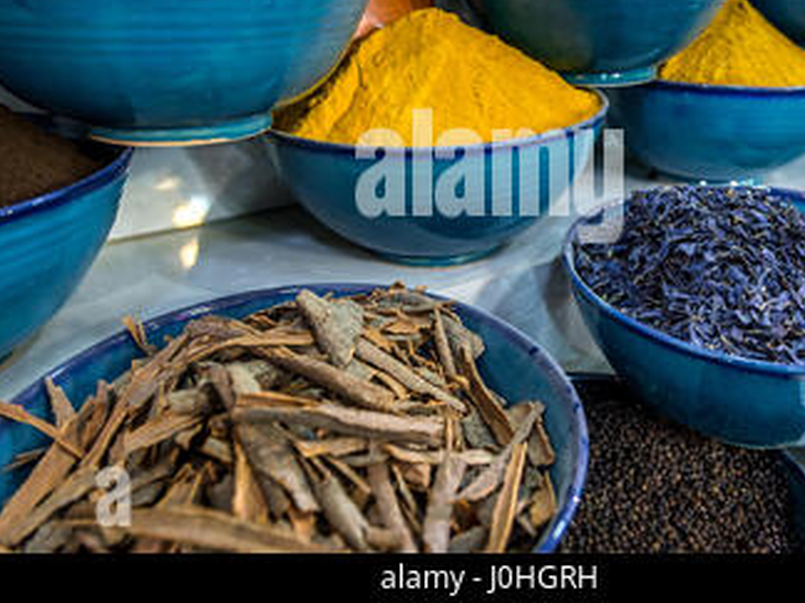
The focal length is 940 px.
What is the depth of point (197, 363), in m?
0.479
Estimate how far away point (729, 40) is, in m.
0.828
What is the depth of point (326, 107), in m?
0.618
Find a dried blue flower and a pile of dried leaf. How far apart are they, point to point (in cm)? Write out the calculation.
Dried blue flower: pixel (768, 281), depth ≈ 59.8 cm
Pile of dried leaf: pixel (294, 440), depth ≈ 44.2 cm
Difference in the image plane ≈ 27.7 cm
Depth difference = 59.8 − 44.2 = 15.6 cm
Total distance = √(difference in the image plane² + depth difference²) = √(27.7² + 15.6²) = 31.8 cm
